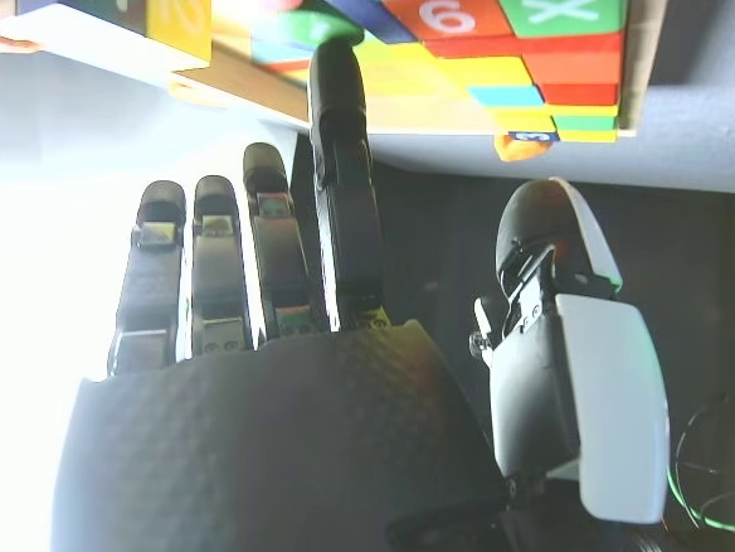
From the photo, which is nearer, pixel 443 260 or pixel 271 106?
pixel 271 106

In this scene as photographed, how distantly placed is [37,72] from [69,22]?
28.8 centimetres

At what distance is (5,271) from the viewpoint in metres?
0.357

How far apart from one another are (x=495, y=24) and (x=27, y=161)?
418 mm

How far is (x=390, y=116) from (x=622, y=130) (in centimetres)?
15.5

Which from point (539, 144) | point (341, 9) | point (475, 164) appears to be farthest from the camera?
point (475, 164)

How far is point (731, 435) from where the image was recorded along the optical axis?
635 millimetres

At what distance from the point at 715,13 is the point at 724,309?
26.07 inches

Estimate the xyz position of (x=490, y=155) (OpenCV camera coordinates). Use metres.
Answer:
(0.169, -0.166, 0.549)

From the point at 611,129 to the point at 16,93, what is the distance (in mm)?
456

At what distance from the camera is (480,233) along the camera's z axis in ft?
2.507

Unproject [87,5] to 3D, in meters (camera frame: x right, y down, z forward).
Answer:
(-0.095, -0.091, 0.135)

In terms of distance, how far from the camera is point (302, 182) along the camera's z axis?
57.5cm

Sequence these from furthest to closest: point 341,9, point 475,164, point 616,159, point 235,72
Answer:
point 475,164
point 616,159
point 235,72
point 341,9

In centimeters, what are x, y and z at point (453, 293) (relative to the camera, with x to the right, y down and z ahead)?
(17.3, 3.4, 79.5)

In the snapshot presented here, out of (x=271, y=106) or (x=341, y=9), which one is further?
(x=271, y=106)

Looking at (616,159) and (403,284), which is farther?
(403,284)

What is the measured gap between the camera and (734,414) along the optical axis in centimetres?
63.0

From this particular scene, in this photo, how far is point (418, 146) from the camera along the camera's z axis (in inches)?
21.76

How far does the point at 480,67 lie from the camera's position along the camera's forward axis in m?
0.147

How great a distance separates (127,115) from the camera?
40.5 centimetres

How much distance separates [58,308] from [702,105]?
0.569 m

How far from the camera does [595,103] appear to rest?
6.66 inches
